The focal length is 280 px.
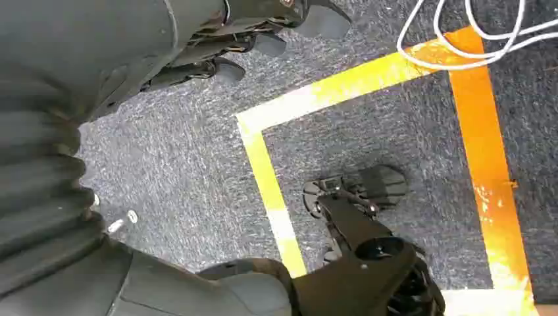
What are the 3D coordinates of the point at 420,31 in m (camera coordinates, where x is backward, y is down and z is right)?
(-0.566, -0.266, 0.272)

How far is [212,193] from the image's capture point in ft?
2.839

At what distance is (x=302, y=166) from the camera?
2.394ft

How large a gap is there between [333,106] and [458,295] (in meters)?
0.524

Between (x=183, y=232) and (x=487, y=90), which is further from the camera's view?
(x=183, y=232)

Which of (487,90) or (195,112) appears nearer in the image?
(487,90)

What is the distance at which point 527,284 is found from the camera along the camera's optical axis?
590 millimetres

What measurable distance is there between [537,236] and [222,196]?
2.477 ft

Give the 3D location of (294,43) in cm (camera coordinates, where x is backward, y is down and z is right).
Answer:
(-67.3, -28.5, 2.1)

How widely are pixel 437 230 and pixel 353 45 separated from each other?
17.93 inches

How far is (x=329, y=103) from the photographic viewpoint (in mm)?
668

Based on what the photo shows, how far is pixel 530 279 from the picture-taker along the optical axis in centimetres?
58.5

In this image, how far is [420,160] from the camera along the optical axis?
0.616m

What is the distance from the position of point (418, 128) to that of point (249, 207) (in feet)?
1.619

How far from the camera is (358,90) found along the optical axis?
63.8 centimetres

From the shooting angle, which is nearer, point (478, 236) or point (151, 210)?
point (478, 236)

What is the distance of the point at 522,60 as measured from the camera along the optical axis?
1.667 ft

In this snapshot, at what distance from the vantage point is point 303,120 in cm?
70.3

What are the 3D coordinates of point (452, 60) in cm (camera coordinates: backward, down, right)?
(-55.3, -20.2, 32.8)

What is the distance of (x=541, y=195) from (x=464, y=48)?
0.323 meters

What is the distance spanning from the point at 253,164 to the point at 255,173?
2.5cm
